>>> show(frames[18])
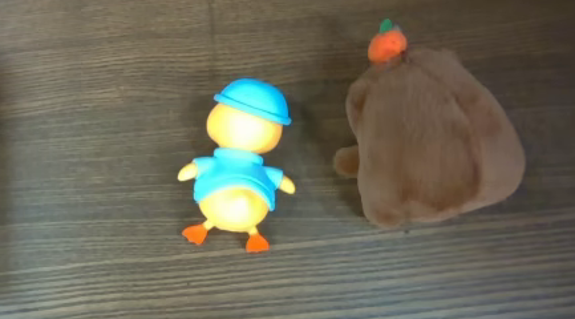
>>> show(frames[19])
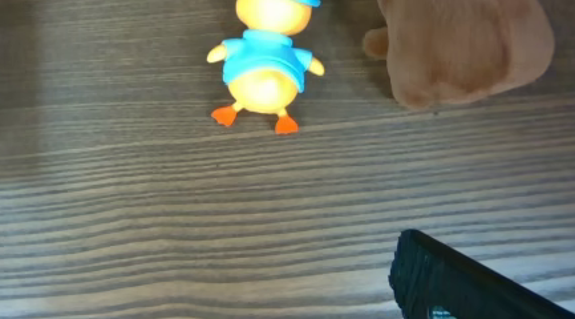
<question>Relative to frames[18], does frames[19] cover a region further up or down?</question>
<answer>Down</answer>
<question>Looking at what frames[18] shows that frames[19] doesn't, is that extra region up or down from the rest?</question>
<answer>Up</answer>
